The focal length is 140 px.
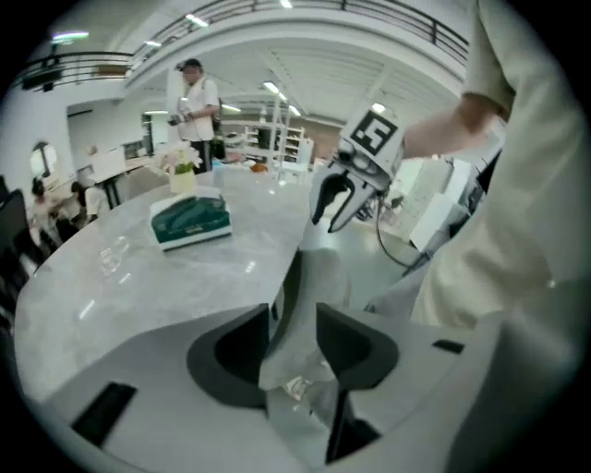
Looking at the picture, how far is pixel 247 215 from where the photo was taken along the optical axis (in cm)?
40.1

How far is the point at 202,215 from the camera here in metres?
0.257

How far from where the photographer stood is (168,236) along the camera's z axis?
0.740ft

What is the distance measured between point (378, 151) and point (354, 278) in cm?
136.0

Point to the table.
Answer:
(138,276)

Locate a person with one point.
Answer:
[194, 101]

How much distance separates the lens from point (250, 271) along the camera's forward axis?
25.4cm

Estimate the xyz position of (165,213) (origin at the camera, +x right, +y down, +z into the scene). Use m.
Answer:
(-0.246, -0.044, 0.212)

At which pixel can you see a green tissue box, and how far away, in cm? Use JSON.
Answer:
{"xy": [189, 219], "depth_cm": 24.3}

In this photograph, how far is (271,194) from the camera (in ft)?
1.844

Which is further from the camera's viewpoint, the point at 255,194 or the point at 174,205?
the point at 255,194

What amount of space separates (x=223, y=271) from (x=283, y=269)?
117mm

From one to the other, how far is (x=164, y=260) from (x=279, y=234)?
27.0 cm

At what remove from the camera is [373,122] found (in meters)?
0.156

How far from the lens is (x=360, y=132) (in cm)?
16.9

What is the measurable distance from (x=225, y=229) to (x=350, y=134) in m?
0.309

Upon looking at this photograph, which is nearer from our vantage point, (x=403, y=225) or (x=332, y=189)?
(x=332, y=189)

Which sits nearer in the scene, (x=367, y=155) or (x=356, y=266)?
(x=367, y=155)

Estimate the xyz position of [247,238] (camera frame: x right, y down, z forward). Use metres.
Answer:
(-0.108, 0.005, 0.324)

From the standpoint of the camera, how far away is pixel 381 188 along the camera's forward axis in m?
0.191
